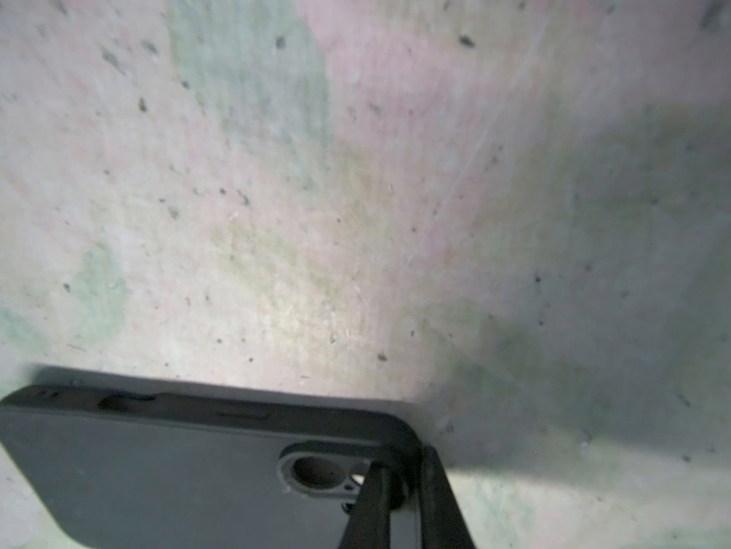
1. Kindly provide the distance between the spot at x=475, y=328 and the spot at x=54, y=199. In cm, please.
That's roughly 11.8 cm.
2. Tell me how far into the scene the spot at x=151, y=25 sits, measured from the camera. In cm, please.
It's about 7.4 cm away.
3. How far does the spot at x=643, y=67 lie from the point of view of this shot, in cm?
5.2 cm from the camera.
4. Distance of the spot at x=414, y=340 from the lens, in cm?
8.2 cm, roughly.
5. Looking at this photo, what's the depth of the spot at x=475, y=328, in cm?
Maybe 7.6 cm.
